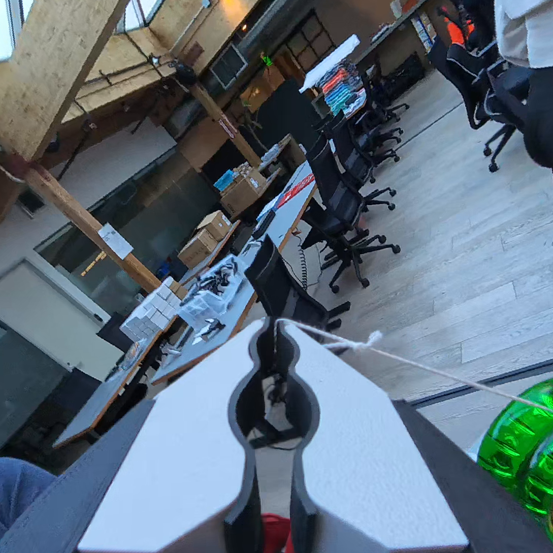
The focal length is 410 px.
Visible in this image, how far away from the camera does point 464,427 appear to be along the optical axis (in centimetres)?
165.5

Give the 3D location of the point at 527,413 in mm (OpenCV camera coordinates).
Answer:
(87, 49, 134)

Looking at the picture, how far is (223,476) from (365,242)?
3.84 metres

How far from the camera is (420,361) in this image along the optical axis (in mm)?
2192

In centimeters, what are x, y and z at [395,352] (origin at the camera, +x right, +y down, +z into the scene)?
(72.3, 48.8, 241.0)

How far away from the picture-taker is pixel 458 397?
1815 millimetres

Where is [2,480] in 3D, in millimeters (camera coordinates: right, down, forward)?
(-328, 248, 453)

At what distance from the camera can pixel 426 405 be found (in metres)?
1.91

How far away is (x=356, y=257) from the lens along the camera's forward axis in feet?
11.72

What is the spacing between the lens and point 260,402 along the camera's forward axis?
0.10 metres

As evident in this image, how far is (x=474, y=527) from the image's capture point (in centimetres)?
6.0

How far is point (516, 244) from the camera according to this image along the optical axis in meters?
2.46

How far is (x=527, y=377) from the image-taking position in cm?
165.5
